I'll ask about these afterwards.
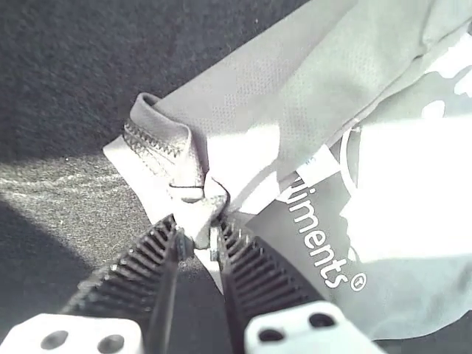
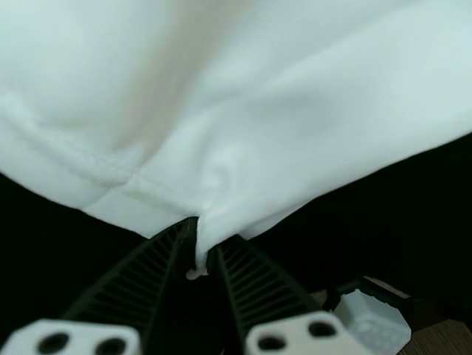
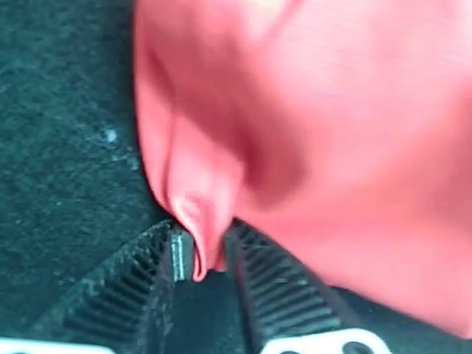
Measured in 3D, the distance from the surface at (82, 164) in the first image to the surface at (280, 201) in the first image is 10.3 centimeters.
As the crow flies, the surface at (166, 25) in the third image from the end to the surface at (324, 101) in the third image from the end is 7.5 centimeters.
